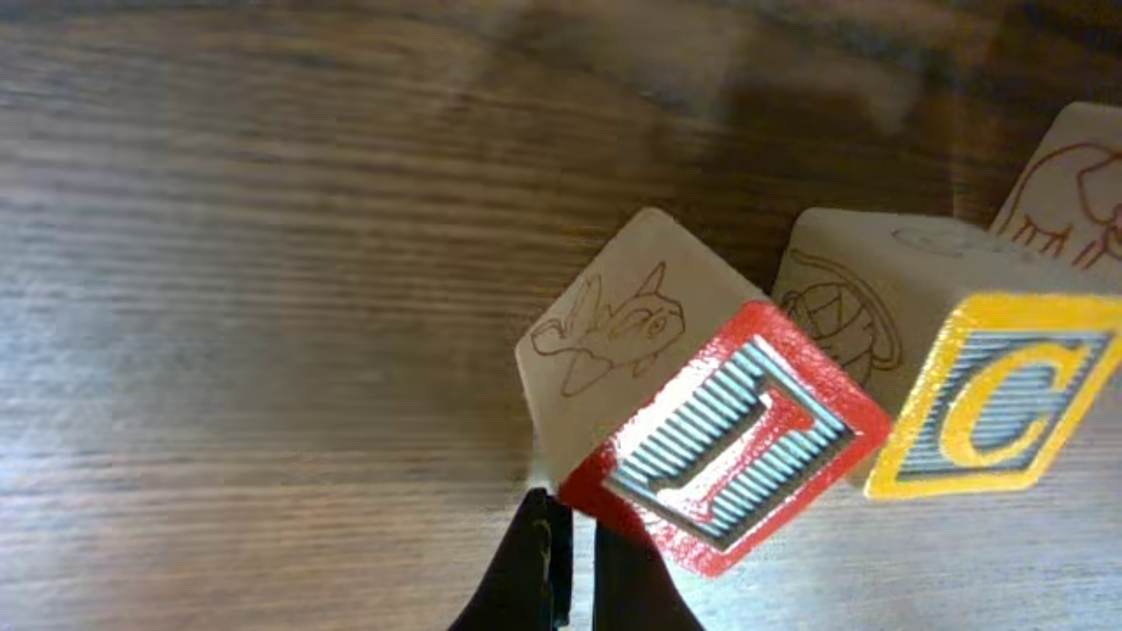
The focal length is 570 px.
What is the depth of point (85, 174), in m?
0.07
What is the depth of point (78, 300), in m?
0.07
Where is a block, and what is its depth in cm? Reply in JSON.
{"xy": [703, 419], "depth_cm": 6.3}
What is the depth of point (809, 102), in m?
0.08
